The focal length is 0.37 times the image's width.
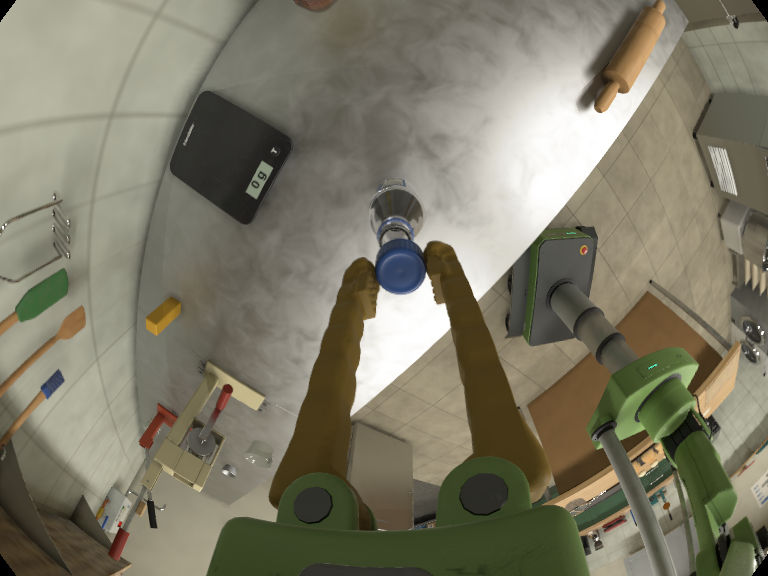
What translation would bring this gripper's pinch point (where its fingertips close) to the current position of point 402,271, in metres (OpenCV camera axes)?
(0.000, 0.002, -0.009)

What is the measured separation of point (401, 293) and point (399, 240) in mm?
32

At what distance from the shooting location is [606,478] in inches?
38.78

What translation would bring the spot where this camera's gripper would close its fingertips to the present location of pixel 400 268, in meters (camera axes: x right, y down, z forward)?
(-0.001, 0.000, -0.010)

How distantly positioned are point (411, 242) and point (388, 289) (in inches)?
1.26

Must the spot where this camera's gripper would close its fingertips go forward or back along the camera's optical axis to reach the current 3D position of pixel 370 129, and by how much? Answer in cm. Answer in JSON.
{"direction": "forward", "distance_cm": 20.5}

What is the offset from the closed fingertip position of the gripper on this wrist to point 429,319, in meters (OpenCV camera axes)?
(0.075, 0.071, 0.351)

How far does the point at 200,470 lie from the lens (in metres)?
0.42

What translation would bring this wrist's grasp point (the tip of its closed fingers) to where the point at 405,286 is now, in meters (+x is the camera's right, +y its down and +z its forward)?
(0.002, 0.010, -0.005)

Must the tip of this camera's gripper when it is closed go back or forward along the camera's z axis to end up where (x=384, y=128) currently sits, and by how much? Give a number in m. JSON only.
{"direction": "forward", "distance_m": 0.204}

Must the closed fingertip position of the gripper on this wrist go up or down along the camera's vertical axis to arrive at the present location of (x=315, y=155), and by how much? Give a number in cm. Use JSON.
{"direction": "up", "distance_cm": 19.6}

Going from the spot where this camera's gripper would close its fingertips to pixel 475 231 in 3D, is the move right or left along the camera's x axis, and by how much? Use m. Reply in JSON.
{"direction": "right", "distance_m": 0.141}

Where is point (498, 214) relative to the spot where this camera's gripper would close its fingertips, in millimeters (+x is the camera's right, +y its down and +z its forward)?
(178, -110, 254)

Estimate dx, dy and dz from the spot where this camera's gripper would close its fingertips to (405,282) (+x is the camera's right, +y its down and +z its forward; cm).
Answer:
(0.2, 0.8, -0.6)

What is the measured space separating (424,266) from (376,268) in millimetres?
28

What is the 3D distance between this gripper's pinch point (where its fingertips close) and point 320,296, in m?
0.36

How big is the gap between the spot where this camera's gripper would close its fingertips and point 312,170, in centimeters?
31.9

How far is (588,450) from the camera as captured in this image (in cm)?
121.5

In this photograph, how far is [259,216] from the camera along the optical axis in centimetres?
44.6

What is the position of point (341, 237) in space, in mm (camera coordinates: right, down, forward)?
(-71, -84, 459)
